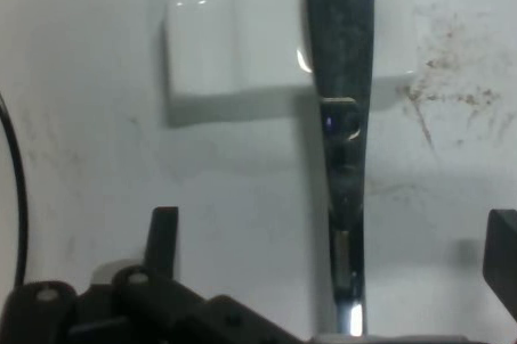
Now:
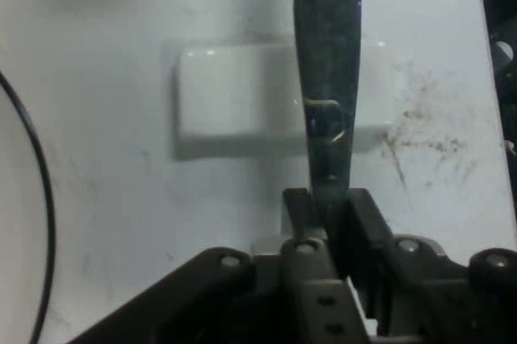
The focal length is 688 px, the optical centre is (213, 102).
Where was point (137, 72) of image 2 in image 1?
[122, 29]
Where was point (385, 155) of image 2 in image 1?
[407, 111]
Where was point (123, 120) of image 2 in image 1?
[108, 84]
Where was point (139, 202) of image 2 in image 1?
[130, 176]
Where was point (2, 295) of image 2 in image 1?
out of view
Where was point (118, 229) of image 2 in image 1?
[106, 207]
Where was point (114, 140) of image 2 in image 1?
[99, 107]
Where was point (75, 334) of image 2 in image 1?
hidden
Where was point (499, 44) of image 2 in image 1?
out of view
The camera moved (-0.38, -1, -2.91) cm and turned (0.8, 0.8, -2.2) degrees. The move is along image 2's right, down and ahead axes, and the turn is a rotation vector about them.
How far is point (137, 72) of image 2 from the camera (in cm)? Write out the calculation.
Same point in image 1: (122, 29)
Lens distortion: small
With the camera's turn undone = (122, 29) rotated by (-0.8, -0.8, 2.2) degrees = (115, 35)
Disparity in y = 35 - 72 = -37 px
Pixels from centre = 35 - 102 = -67 px
Depth = (focal length × move down - pixels from centre × move ahead) / disparity = (688 × (-1) - (-67) × (-2.91)) / (-37) = (-688 - 194.97) / (-37) = -882.97 / (-37) = 23.9 cm
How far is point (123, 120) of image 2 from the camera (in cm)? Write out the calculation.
Same point in image 1: (108, 84)
Lens distortion: small
With the camera's turn undone = (108, 84) rotated by (-0.8, -0.8, 2.2) degrees = (99, 89)
Disparity in y = 89 - 120 = -31 px
Pixels from centre = 89 - 102 = -13 px
Depth = (focal length × move down - pixels from centre × move ahead) / disparity = (688 × (-1) - (-13) × (-2.91)) / (-31) = (-688 - 37.83) / (-31) = -725.83 / (-31) = 23.4 cm
